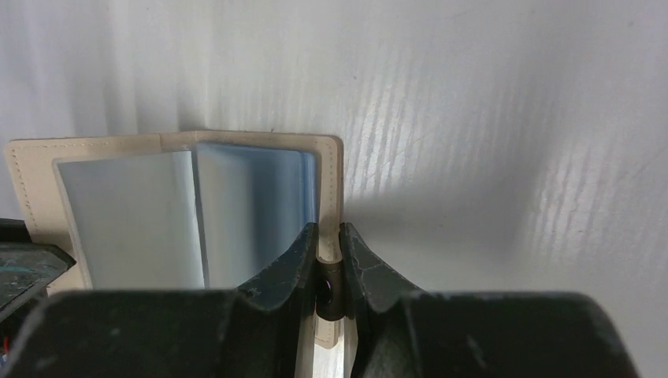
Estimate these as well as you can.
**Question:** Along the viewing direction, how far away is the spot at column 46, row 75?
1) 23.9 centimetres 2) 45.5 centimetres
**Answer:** 1

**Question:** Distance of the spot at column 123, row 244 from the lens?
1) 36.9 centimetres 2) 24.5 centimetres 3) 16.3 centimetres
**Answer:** 3

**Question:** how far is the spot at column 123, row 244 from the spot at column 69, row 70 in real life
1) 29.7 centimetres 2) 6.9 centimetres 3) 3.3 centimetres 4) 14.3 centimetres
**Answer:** 4

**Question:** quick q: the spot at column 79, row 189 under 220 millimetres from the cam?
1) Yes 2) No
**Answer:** 1

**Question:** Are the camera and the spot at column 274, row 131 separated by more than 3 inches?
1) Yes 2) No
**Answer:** 1

